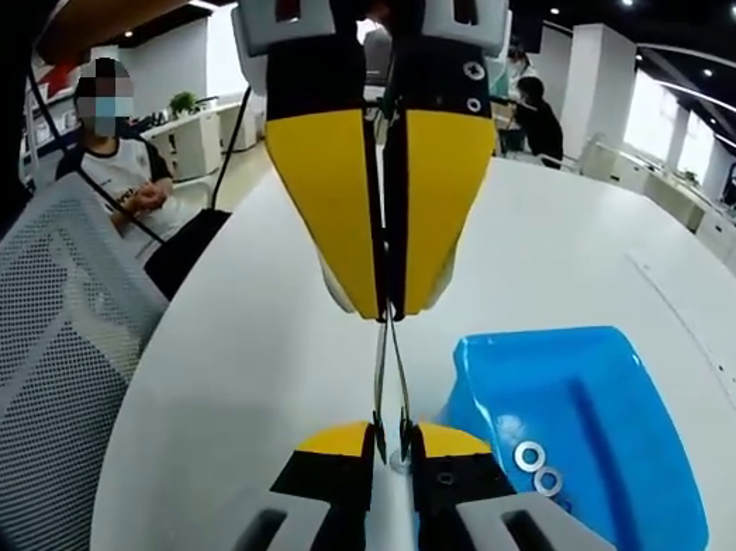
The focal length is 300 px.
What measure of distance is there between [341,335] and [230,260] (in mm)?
155

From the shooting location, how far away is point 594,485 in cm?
10.3

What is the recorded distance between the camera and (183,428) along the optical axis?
14.2 centimetres

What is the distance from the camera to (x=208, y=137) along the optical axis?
2748mm

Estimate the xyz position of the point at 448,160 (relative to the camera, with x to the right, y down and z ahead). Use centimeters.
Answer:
(1.7, -2.5, 6.0)

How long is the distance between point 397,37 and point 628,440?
0.224m

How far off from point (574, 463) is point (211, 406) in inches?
8.97

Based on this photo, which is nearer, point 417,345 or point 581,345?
point 581,345

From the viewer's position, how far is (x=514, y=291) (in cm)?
25.1

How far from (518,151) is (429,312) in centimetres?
228.7

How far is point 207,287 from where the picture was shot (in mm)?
250

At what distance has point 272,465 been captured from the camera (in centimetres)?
13.1

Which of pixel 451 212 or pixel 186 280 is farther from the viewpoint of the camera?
pixel 186 280

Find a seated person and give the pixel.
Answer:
[127, 180]

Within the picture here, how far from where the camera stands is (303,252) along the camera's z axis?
0.296 metres

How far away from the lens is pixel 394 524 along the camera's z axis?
0.351ft

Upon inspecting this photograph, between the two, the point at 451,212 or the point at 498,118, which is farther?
the point at 498,118

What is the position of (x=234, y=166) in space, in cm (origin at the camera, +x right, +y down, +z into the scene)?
(-160.7, -129.8, 313.1)
